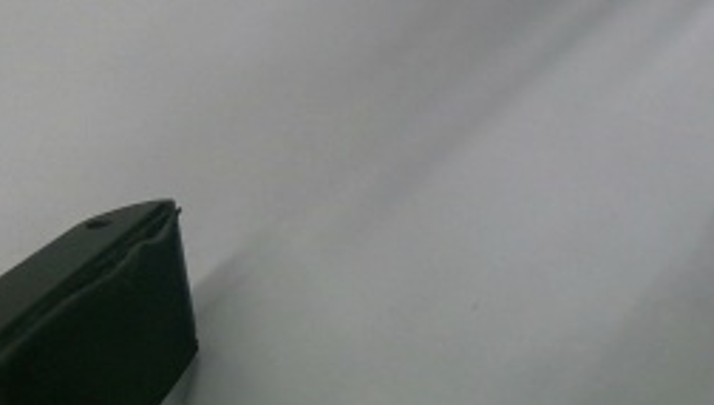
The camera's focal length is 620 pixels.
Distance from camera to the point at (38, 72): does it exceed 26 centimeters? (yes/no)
no
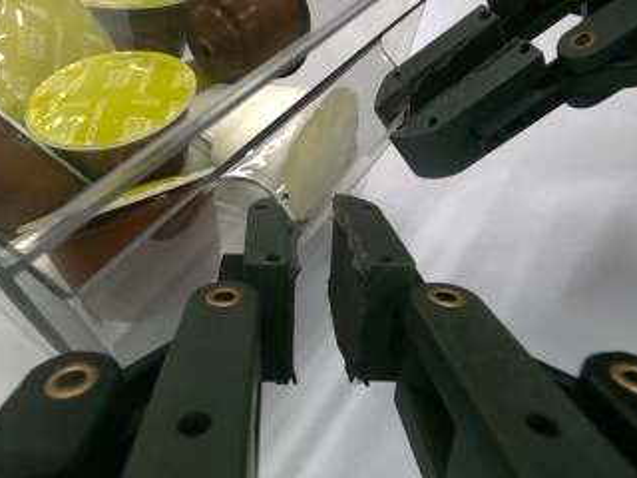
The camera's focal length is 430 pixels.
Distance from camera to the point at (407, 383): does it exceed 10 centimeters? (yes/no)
no
